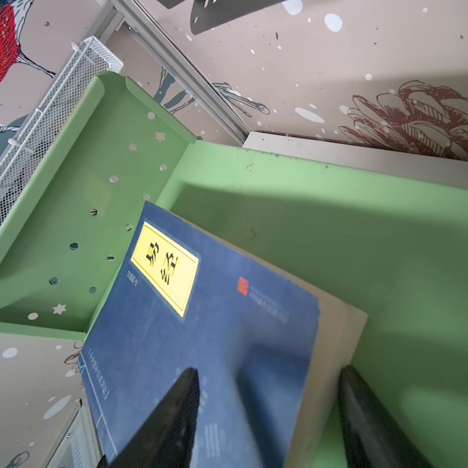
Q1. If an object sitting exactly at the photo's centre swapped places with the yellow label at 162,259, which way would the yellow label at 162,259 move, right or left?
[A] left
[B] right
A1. B

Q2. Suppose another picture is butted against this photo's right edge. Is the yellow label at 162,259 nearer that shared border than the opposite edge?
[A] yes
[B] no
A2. B

